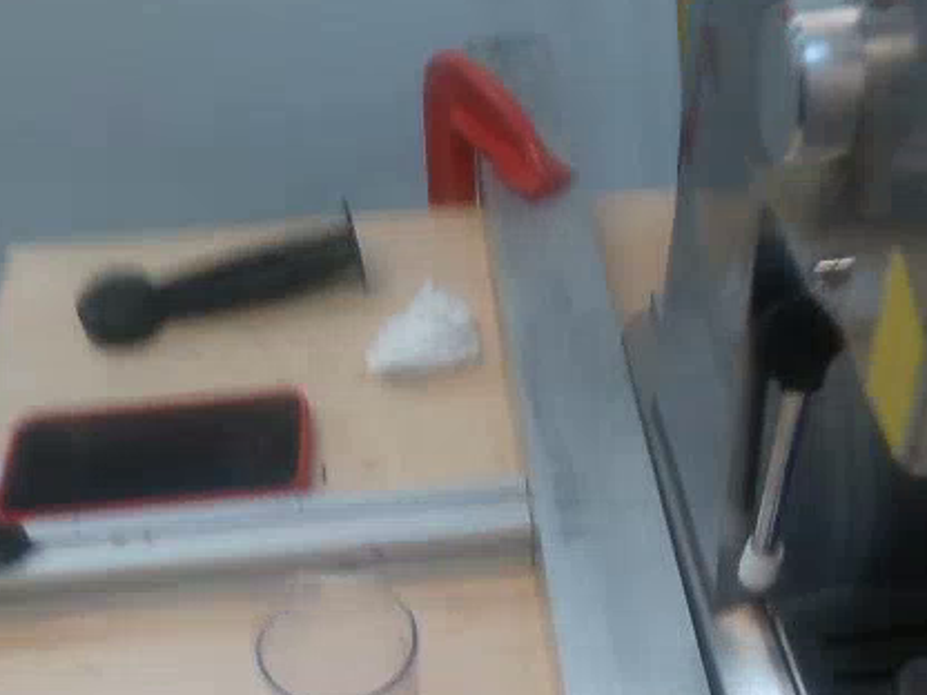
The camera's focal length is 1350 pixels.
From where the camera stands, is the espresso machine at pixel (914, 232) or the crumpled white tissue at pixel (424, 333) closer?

the espresso machine

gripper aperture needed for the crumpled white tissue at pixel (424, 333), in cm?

5.0 cm

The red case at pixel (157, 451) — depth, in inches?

25.0 in

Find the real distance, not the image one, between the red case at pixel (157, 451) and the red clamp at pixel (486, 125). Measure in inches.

9.7 in

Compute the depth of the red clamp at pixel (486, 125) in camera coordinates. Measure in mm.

708 mm

